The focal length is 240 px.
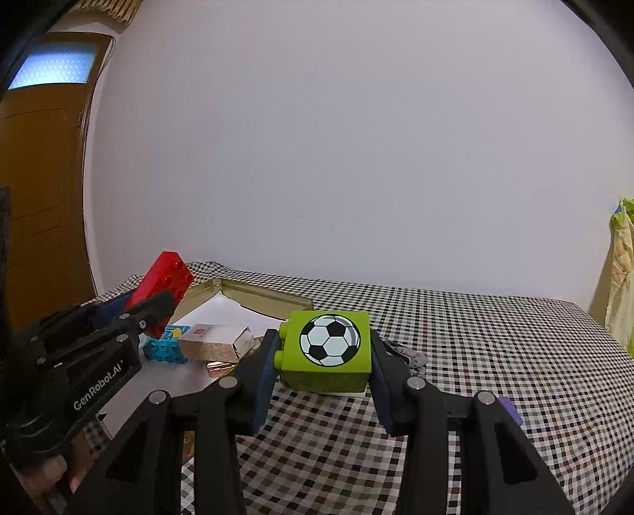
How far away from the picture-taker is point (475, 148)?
349 mm

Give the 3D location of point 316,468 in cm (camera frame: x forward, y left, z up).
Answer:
(14.8, 0.0, -16.3)

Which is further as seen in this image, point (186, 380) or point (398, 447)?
point (186, 380)

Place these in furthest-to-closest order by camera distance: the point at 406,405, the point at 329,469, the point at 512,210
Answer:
1. the point at 512,210
2. the point at 329,469
3. the point at 406,405

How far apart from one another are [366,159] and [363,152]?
1.5 centimetres

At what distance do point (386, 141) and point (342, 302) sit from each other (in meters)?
0.32

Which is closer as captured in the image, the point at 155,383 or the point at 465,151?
the point at 155,383

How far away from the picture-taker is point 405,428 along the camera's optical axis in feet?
0.20

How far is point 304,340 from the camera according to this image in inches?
4.08

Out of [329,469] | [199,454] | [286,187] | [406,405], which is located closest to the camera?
[199,454]

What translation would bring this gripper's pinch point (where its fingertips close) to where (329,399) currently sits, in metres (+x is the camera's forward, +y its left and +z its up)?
(0.099, -0.011, -0.101)

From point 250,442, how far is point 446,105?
0.58 metres

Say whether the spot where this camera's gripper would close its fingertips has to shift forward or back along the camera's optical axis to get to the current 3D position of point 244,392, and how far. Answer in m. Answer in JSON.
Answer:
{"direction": "back", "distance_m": 0.055}

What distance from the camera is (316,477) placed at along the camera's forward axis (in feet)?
0.46

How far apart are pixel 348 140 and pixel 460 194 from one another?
0.24m

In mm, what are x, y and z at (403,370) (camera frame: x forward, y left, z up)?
(84, -33, -40)

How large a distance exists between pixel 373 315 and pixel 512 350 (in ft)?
0.79

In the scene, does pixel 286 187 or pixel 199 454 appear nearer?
pixel 199 454

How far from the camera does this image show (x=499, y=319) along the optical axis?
0.34 metres

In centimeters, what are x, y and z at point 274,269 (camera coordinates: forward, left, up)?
(58.7, 10.4, -0.6)

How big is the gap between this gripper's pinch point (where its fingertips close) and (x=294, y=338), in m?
0.03

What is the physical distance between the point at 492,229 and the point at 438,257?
131 mm

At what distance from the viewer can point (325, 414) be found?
0.21 meters

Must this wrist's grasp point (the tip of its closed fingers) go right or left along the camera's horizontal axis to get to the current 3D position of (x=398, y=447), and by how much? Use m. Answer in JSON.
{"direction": "right", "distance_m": 0.070}

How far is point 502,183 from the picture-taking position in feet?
1.14

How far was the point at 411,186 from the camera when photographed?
42.3cm

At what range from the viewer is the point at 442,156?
15.02 inches
